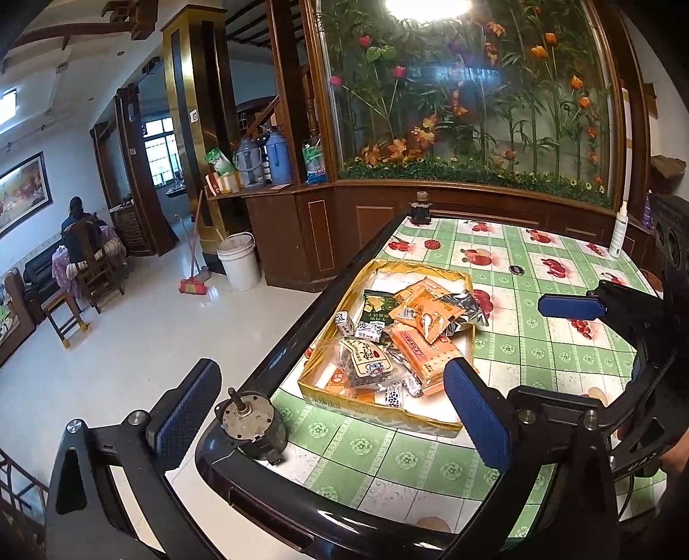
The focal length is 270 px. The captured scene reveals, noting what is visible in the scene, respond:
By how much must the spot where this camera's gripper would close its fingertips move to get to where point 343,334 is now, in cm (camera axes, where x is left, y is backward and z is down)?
(-1.8, -24.1, 3.9)

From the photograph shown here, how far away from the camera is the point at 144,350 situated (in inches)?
60.08

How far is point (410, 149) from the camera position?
1.284 meters

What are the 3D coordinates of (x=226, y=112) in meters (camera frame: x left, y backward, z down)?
(0.881, -1.767, -1.423)

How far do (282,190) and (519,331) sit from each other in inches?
58.93

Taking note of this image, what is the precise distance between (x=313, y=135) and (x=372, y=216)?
0.664 m

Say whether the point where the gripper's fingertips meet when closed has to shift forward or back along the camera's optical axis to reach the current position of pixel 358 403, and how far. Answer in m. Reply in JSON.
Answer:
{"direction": "forward", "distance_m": 0.122}

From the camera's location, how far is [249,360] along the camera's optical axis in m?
1.391

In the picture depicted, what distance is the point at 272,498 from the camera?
19.0 cm

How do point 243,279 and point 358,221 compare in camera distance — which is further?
point 243,279

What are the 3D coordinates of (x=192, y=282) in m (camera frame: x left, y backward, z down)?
(1.224, -2.120, -0.003)

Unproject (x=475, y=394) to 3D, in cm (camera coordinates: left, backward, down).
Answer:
(-5.1, -7.8, 4.0)

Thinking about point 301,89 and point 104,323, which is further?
point 104,323

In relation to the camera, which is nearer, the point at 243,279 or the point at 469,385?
the point at 469,385

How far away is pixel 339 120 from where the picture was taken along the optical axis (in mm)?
1387

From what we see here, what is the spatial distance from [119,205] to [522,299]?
4.968 metres

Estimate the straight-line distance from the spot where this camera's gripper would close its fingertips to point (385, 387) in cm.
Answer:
17.1

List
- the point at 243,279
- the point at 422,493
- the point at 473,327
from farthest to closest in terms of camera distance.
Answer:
1. the point at 243,279
2. the point at 473,327
3. the point at 422,493

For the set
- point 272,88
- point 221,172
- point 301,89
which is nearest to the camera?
point 301,89

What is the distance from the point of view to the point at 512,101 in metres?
0.902

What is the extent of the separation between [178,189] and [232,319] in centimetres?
322.8

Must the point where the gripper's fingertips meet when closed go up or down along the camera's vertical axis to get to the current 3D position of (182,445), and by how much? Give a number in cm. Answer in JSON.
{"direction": "down", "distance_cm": 2.1}

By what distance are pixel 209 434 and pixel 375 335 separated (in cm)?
24.3

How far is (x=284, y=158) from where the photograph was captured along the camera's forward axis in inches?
61.90

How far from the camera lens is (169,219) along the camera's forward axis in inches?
138.94

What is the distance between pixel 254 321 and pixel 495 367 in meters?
1.579

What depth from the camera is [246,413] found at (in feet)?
0.762
